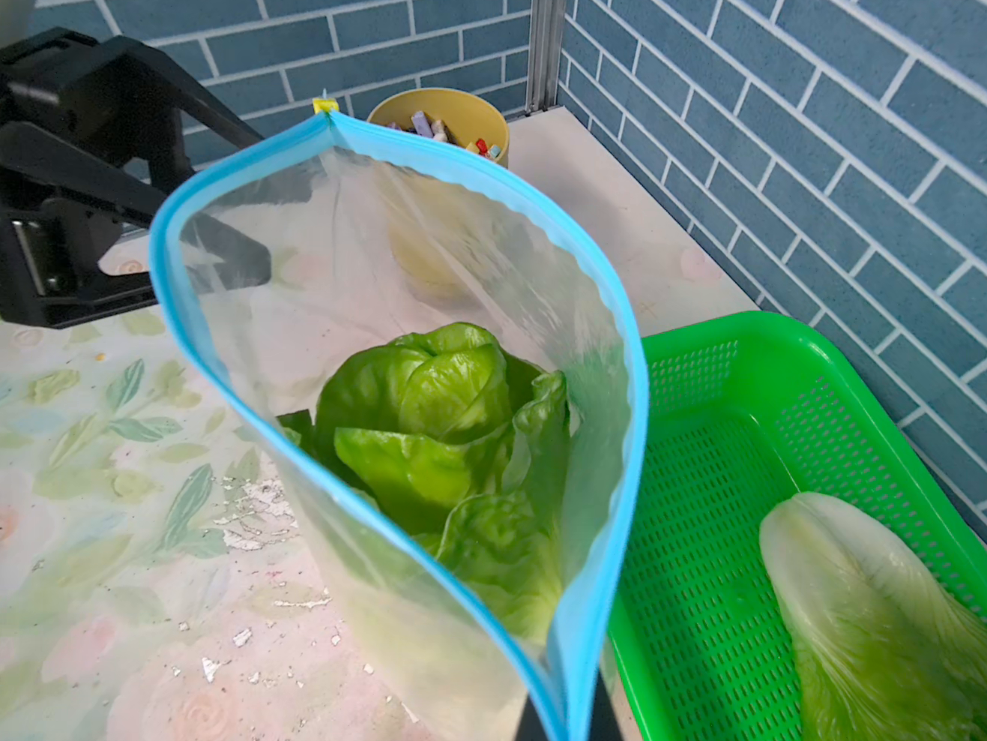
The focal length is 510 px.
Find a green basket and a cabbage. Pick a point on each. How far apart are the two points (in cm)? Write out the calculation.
Green basket: pixel (768, 421), depth ~ 48.0 cm
Cabbage: pixel (918, 693), depth ~ 30.5 cm
Gap across the image ~ 14.2 cm
Depth gap = 48.0 - 30.5 = 17.5 cm
Straight-line distance = sqrt(gap across the image**2 + depth gap**2) = sqrt(14.2**2 + 17.5**2) = 22.5 cm
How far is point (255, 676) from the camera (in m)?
0.35
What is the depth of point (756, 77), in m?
0.49
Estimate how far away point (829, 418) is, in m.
0.43
